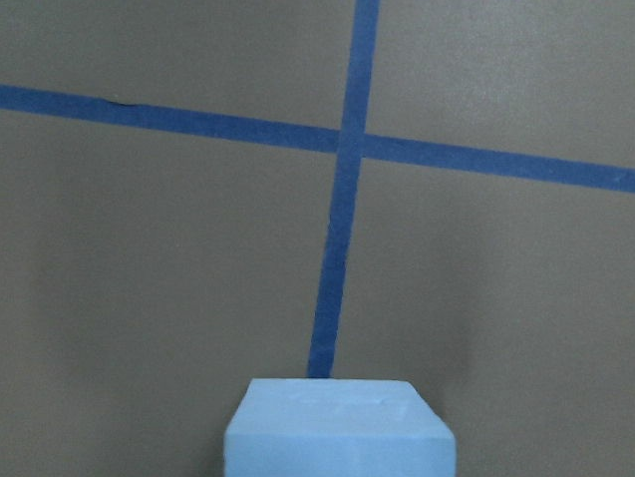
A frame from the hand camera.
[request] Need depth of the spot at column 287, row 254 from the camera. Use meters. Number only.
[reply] 0.182
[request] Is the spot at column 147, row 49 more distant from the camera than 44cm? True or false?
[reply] false
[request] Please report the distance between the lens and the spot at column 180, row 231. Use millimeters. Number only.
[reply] 183
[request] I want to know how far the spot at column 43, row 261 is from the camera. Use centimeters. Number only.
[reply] 18.2
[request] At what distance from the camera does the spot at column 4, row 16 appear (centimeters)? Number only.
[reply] 18.8
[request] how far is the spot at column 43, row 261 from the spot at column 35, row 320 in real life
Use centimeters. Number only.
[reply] 2.3
